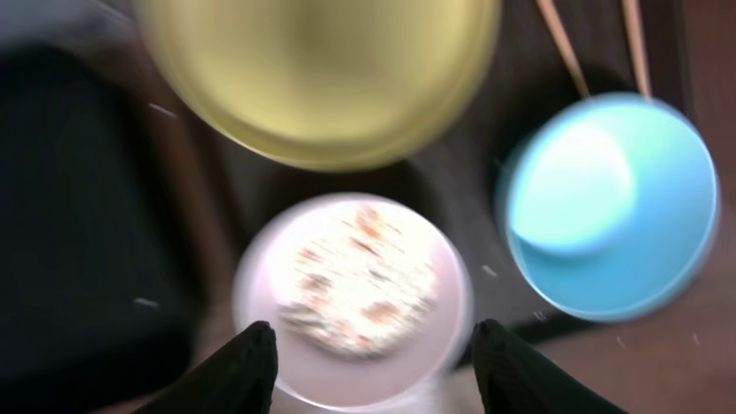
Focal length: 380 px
fingertip-to-white bowl located at (358, 276) lateral offset: 0.7 centimetres to the left.
side offset from the jaws to the blue bowl located at (608, 207): 15.6 centimetres to the right.
forward gap from the jaw tips along the approach axis to the blue bowl located at (608, 207): 14.8 centimetres.
the white bowl located at (358, 276) z distance from camera: 22.8 centimetres.
